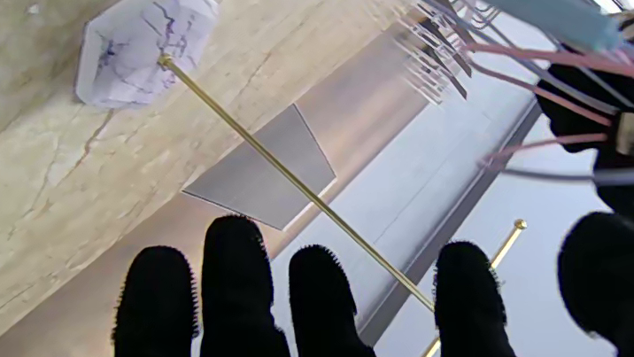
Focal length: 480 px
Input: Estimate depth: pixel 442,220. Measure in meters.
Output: 0.754 m.
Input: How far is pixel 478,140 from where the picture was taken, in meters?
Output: 0.861 m.
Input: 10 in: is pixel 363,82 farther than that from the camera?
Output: Yes.
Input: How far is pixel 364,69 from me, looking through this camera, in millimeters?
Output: 822 mm.
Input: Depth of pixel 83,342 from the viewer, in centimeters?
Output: 52.0 cm.
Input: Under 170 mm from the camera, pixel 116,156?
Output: No.
